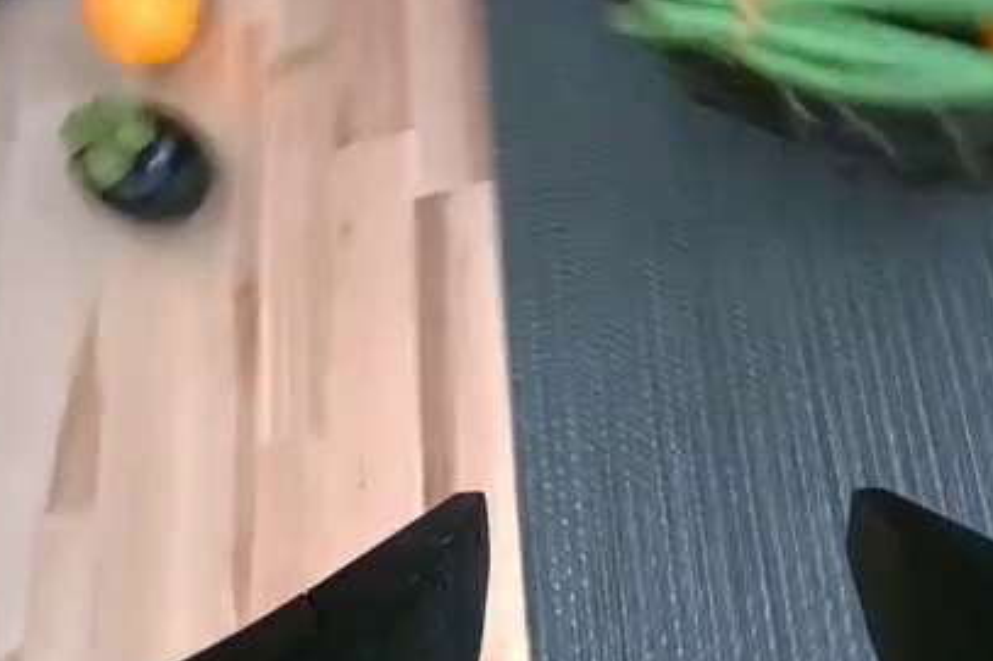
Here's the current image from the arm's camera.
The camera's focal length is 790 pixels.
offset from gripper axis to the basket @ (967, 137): Right: 5.5 inches; up: 1.5 inches.
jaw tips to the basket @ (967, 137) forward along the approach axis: 9.8 inches.
